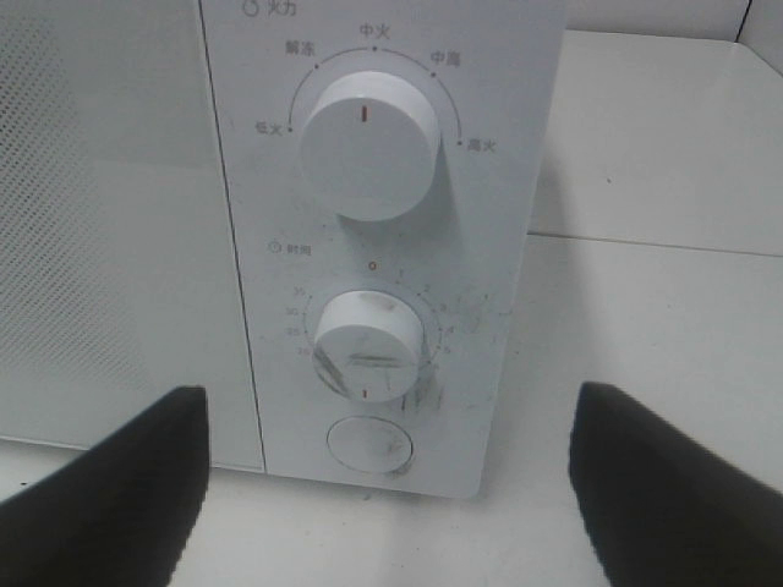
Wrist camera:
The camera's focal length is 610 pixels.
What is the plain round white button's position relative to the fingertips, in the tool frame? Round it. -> left by 1 cm / down by 8 cm / forward by 11 cm
